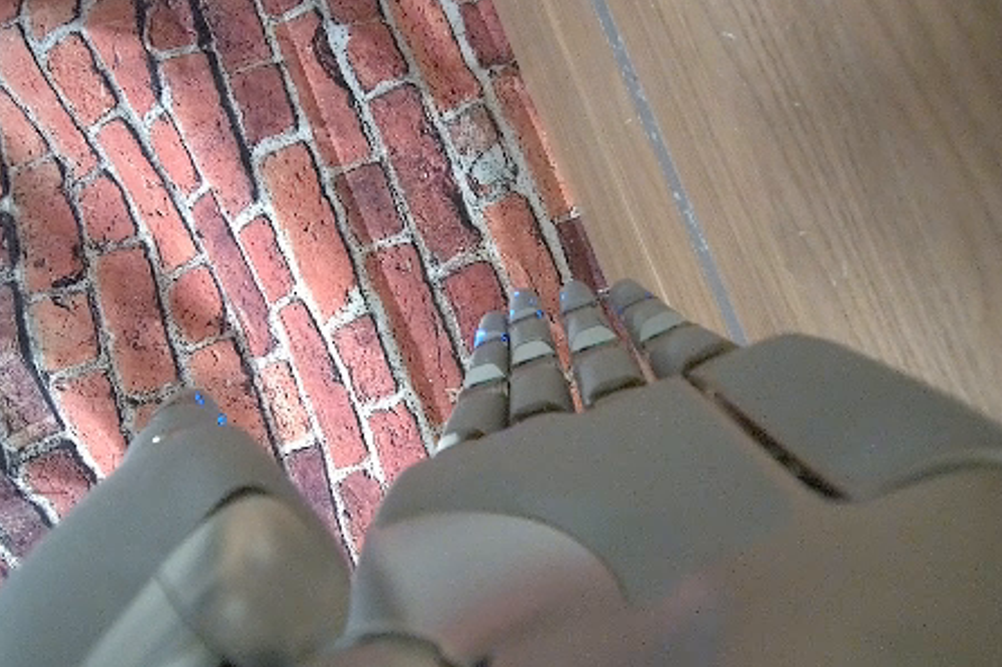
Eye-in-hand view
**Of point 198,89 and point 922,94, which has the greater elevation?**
point 198,89

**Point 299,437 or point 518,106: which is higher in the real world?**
point 299,437

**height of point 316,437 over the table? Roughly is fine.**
37 cm

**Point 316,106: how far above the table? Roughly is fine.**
23 cm

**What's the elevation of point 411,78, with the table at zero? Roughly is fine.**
12 cm

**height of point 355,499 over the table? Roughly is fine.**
35 cm

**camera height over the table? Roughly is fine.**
13 cm

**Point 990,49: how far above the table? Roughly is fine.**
0 cm

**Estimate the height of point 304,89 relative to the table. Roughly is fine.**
24 cm

